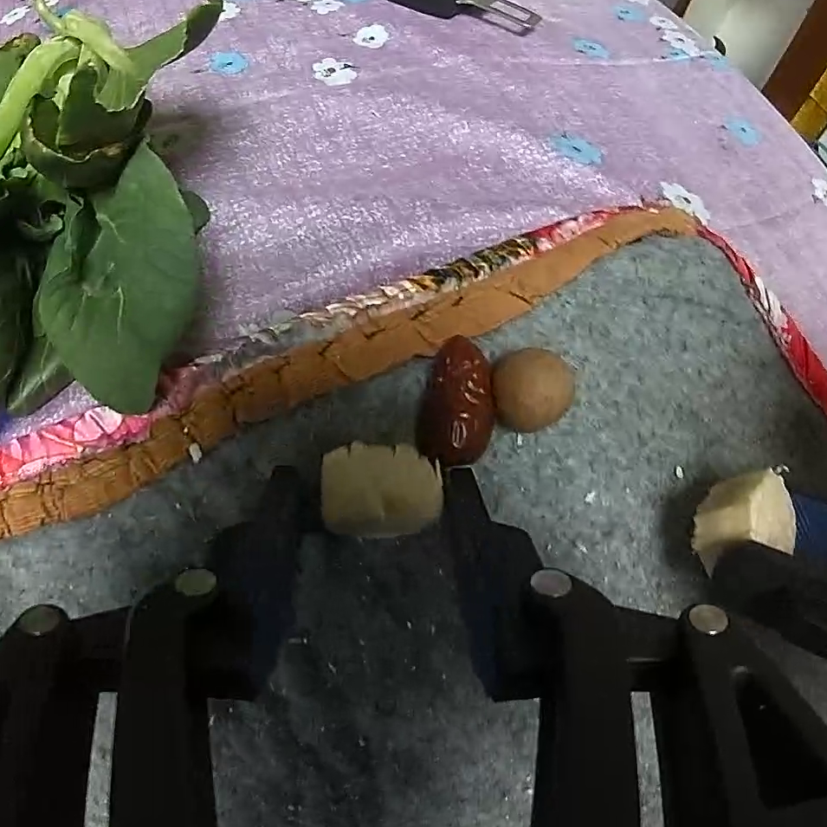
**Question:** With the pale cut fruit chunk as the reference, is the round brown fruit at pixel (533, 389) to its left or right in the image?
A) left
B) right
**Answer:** B) right

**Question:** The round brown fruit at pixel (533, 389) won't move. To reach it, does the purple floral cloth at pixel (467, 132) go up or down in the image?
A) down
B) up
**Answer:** A) down

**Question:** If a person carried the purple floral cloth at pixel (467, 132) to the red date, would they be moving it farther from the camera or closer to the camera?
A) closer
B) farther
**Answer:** A) closer

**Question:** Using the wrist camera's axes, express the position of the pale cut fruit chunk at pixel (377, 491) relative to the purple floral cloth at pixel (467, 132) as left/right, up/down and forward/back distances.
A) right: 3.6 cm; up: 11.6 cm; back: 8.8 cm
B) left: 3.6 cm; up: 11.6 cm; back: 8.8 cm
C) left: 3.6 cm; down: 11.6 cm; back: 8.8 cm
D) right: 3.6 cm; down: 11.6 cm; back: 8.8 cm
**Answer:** C) left: 3.6 cm; down: 11.6 cm; back: 8.8 cm

